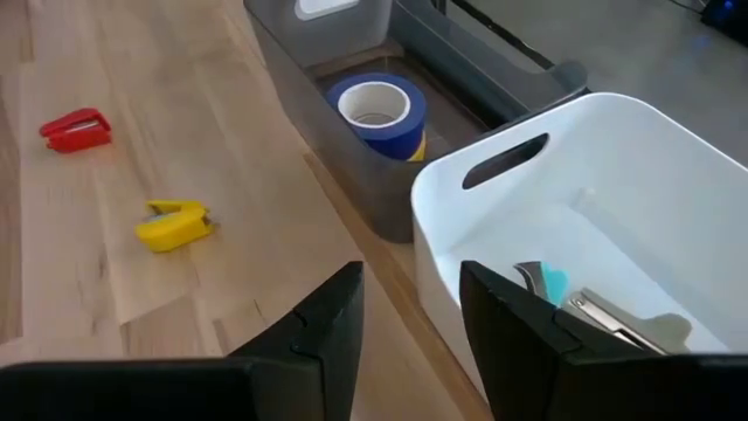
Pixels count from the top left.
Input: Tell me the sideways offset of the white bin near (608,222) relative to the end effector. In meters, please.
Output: Right: 0.13 meters
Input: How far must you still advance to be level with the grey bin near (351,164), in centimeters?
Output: About 11 centimeters
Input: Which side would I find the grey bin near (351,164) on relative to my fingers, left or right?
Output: Left
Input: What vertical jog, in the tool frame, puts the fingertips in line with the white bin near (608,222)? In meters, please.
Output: Down: 0.03 meters
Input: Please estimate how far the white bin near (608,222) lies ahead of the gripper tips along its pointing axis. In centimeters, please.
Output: About 12 centimeters
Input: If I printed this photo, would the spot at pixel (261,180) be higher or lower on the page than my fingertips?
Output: Higher
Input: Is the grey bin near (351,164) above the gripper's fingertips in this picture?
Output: Yes
